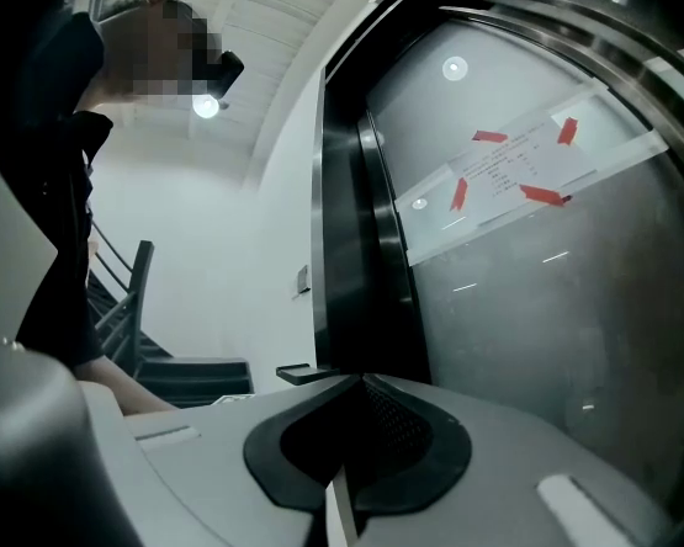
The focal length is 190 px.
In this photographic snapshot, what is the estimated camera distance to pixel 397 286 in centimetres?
52.8

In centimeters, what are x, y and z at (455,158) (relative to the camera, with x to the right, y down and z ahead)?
(30.2, -32.3, 41.4)

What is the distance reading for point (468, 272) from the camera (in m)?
0.368

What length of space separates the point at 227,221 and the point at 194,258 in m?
0.978

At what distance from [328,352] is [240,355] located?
2630 mm

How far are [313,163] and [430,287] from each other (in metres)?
0.617

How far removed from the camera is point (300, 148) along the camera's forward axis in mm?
1148

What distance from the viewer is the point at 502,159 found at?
305mm

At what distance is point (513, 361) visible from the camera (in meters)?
0.255

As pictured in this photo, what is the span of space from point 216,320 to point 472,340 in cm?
359.4

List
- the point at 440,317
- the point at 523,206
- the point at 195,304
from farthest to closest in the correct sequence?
the point at 195,304
the point at 440,317
the point at 523,206

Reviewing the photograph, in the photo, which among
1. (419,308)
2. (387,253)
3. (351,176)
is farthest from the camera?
(351,176)

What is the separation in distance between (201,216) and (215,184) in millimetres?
860

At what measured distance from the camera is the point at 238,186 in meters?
3.761

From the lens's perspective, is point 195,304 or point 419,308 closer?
point 419,308

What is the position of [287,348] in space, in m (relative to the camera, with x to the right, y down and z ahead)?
(-0.250, 0.335, 0.800)

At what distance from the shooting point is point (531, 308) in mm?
244

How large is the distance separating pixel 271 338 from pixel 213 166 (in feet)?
14.950

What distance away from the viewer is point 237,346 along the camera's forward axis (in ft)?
8.552

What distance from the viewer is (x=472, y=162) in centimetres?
37.1

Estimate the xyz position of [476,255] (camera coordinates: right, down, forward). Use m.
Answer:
(0.299, -0.044, 0.356)

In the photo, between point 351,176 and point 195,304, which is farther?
point 195,304

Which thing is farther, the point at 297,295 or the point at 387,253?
the point at 297,295
